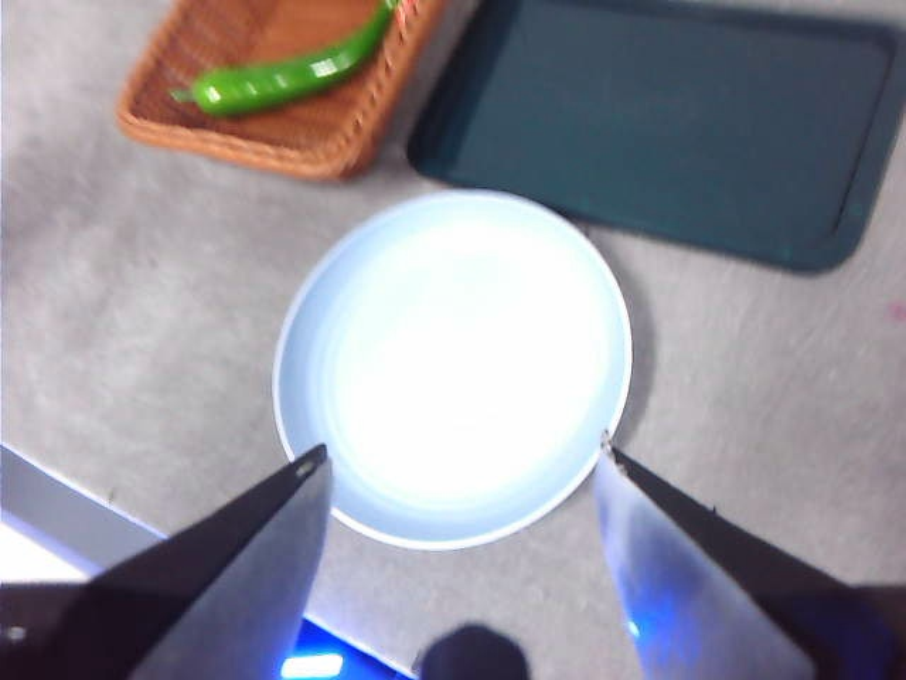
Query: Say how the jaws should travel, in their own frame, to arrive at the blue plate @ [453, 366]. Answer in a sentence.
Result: It's 0.2 in left, 2.9 in down and 8.6 in forward in the gripper's frame.
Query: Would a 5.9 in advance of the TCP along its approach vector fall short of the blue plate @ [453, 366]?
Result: Yes
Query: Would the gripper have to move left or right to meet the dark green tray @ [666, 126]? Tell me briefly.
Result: Should be right.
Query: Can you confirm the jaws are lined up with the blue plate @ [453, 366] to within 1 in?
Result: No
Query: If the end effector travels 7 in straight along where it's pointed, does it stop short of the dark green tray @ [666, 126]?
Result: Yes
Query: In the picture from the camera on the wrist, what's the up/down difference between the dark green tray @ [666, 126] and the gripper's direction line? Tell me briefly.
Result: Should be 2.0 in up.
